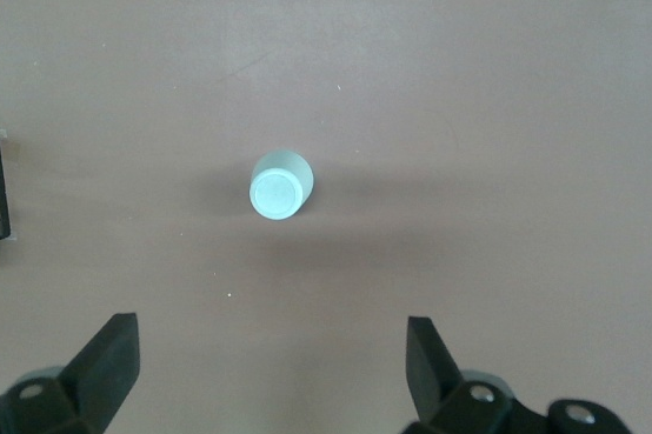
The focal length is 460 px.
[request] Give the vertical distance between the gripper's pointing direction and the light blue cup at pixel 283,174 in the hand-mounted camera view. Give it in mm.
[reply] up: 10 mm
[request] How far to go forward till I'm level with the light blue cup at pixel 283,174?
(A) 317 mm (B) 492 mm
[reply] A
